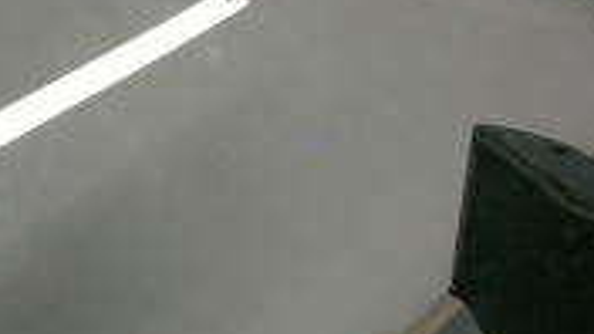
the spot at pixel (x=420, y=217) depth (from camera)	17 cm
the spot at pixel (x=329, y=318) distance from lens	15 cm
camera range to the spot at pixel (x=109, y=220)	14 cm
